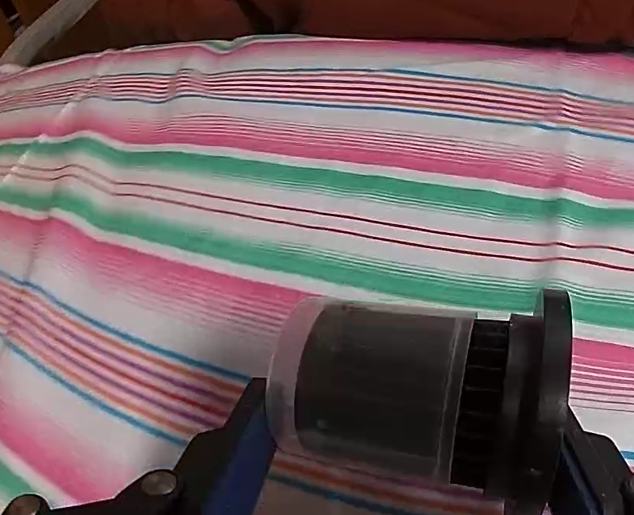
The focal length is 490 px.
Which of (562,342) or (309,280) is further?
(309,280)

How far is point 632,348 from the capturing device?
0.14 meters

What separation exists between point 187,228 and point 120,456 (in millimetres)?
106

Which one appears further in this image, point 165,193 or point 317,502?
point 165,193

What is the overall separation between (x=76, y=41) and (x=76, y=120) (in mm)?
576

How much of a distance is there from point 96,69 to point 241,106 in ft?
0.65

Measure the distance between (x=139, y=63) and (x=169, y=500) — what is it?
1.178 ft

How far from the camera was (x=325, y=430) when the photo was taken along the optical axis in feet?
0.33

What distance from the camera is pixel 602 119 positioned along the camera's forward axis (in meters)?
0.20

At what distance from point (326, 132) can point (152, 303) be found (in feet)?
0.38

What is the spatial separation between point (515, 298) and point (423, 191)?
0.208 feet

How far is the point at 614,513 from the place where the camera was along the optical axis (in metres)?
0.06

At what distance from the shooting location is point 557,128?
206 mm

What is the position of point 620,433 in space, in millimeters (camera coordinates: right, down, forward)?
(95, 58, 127)

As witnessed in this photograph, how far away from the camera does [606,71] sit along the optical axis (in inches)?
8.67

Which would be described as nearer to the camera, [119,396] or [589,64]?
[119,396]

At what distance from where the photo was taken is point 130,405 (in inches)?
6.88

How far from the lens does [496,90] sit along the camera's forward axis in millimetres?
230

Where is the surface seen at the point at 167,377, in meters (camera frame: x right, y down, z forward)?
(-0.059, 0.045, 0.179)

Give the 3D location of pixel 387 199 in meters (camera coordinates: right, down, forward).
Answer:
(0.030, -0.024, 0.205)

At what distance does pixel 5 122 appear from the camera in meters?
0.38

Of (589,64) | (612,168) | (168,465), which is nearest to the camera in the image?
(168,465)

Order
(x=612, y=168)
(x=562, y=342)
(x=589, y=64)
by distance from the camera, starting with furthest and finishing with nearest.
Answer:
(x=589, y=64) > (x=612, y=168) > (x=562, y=342)
